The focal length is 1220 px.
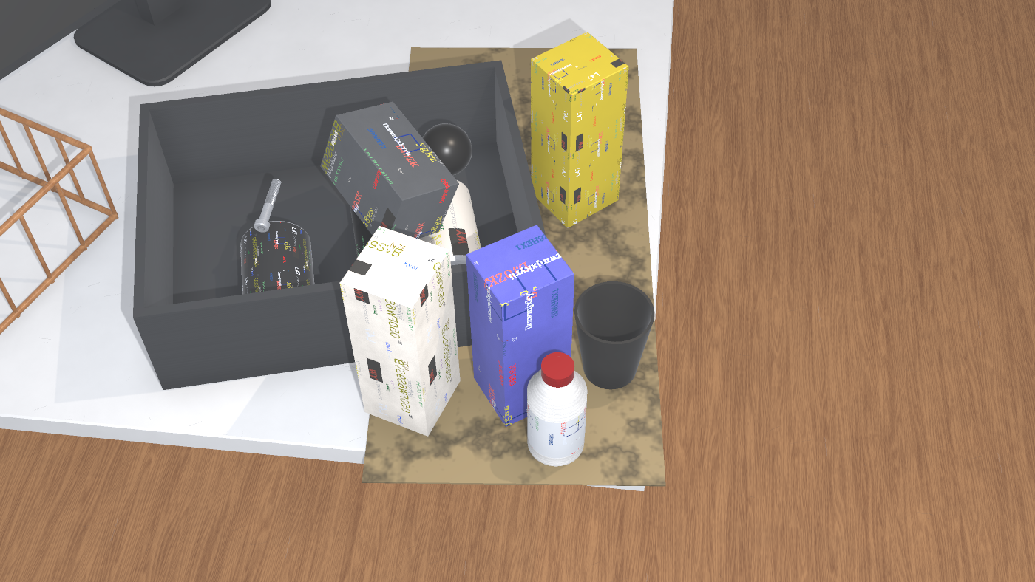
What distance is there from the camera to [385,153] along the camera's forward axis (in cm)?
120.7

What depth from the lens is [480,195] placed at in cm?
139.7

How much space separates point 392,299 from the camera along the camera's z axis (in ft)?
3.421

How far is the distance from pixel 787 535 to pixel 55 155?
127.4 centimetres

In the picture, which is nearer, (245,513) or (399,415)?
(399,415)

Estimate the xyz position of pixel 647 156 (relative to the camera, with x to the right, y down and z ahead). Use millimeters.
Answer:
(155, -160, 1442)

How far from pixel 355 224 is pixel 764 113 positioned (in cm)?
157.3

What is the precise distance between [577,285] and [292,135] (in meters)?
0.372

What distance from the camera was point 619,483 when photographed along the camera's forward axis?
1161 millimetres

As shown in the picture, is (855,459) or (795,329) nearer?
(855,459)

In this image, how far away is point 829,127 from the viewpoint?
262.1 cm

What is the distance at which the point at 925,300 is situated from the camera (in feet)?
7.606

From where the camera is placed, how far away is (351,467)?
209.8 cm

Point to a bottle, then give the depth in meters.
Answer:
[556,411], 1.103 meters

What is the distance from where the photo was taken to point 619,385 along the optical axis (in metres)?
1.225

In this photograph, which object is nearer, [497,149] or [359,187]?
[359,187]

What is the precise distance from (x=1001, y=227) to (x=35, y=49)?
1.840 metres

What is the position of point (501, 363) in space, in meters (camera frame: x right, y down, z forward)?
(-0.015, 0.067, 1.124)
